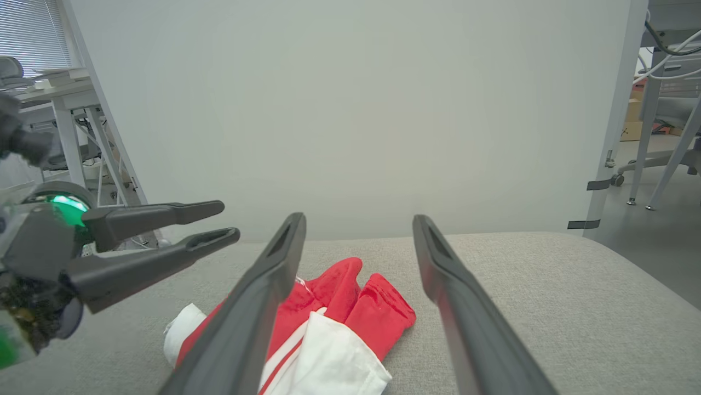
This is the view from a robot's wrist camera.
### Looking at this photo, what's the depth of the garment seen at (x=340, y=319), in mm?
249

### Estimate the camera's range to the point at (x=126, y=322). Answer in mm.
335

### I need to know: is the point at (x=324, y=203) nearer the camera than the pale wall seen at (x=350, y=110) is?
Nope.

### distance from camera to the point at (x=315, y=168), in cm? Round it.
66

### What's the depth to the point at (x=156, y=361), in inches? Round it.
11

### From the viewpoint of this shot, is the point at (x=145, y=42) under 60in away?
Yep.

